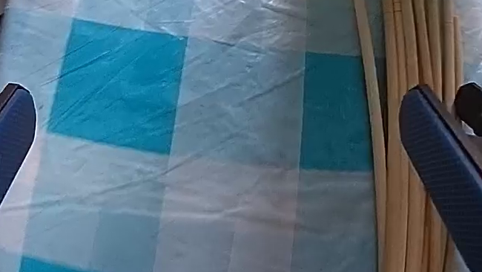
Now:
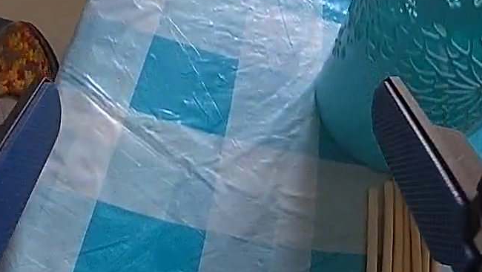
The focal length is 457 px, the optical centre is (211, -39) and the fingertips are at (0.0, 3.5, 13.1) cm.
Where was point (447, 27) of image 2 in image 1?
out of view
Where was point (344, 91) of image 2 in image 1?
out of view
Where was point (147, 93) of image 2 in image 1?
out of view
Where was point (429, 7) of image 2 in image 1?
out of view
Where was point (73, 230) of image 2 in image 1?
[51, 53]
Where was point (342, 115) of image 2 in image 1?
out of view
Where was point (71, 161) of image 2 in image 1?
out of view
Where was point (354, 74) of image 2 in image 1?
out of view
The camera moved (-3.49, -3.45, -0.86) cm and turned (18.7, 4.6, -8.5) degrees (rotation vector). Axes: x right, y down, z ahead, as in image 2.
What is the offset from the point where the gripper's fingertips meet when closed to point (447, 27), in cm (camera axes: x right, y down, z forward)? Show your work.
Match in image 1: out of view, so can't triangulate
Depth ≈ 16.7 cm
Right of the camera ≈ 9.6 cm
Down from the camera ≈ 2.7 cm
Offset = (right, down, depth) − fingertips = (9.6, 2.7, 16.7) − (0.0, 3.5, 13.1) = (9.6, -0.8, 3.6) cm
Would the fingertips close on that exact spot? no
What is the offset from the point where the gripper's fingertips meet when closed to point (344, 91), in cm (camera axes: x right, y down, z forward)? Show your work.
Match in image 1: out of view, so can't triangulate
Depth ≈ 23.7 cm
Right of the camera ≈ 7.3 cm
Down from the camera ≈ 7.2 cm
Offset = (right, down, depth) − fingertips = (7.3, 7.2, 23.7) − (0.0, 3.5, 13.1) = (7.3, 3.7, 10.6) cm
Would the fingertips close on that exact spot? no
